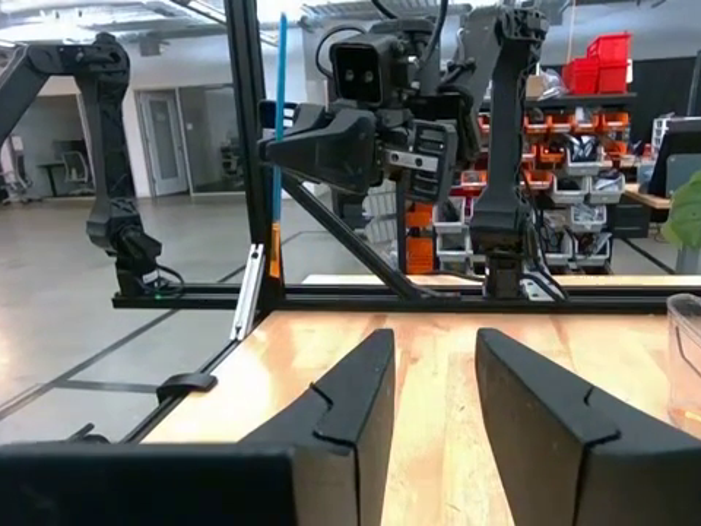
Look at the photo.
- what's the real distance the surface at 221,390 to the surface at 570,132
[centimeters] Leave out the unit.
= 202.7
- whats closer to the camera the surface at 221,390 or the surface at 516,170
= surface at 221,390
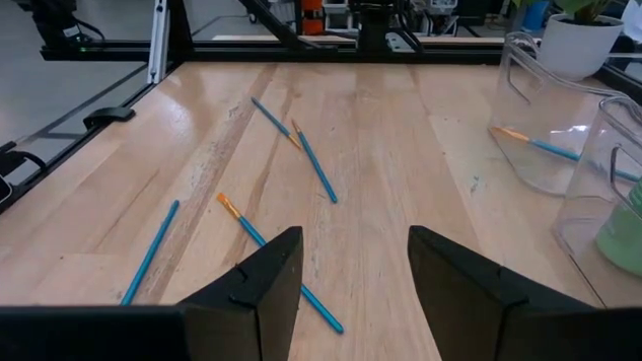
- what's the real distance the surface at 315,281 to the surface at 407,147
[centimeters] Leave out the unit.
= 20.8
- whats closer to the camera the surface at 541,277 or the surface at 273,310
= surface at 273,310
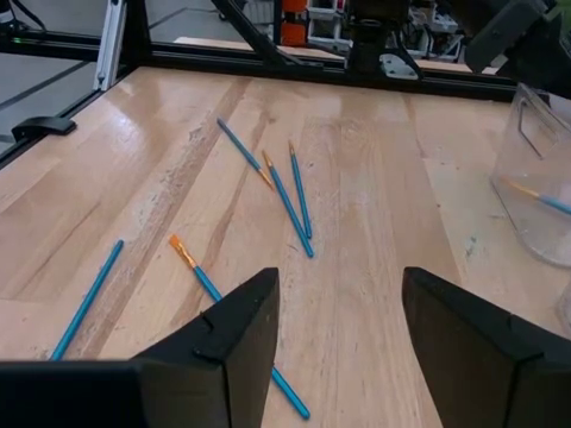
- what's the real distance the surface at 49,260 to the surface at 202,354
[centimeters] Leave out the unit.
= 28.1
- whats closer to the camera the surface at 510,192 or the surface at 450,358
= surface at 450,358
